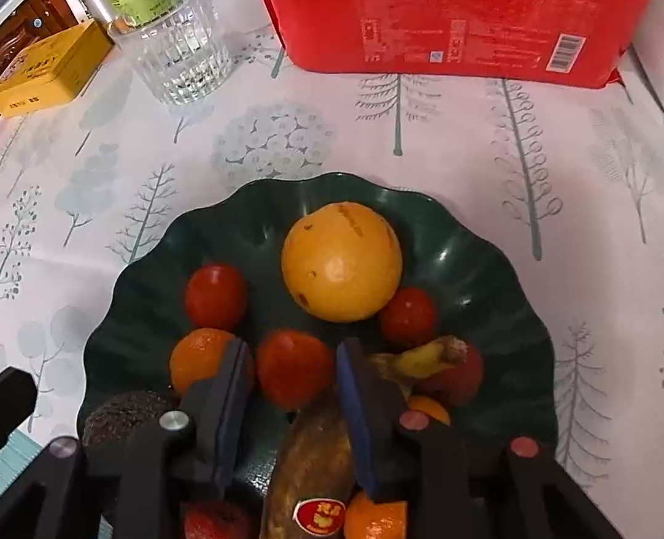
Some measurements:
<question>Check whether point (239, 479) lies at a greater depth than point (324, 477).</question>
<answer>Yes</answer>
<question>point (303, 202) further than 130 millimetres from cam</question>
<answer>Yes</answer>
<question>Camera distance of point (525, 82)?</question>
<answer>Approximately 239 millimetres</answer>
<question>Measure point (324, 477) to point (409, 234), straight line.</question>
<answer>Approximately 120 millimetres</answer>
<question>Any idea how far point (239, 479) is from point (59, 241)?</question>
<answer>Approximately 226 millimetres</answer>
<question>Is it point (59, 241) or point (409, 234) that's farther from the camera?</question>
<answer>Point (59, 241)</answer>
